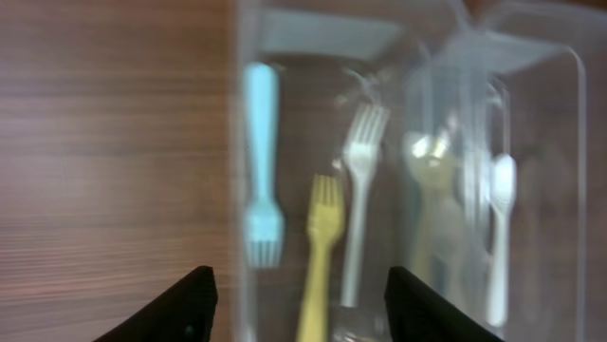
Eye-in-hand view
Estimate the distance from the camera to the white plastic fork at <361, 150>.

27cm

The white plastic fork at <361, 150> is to the right of the end effector, true?

Yes

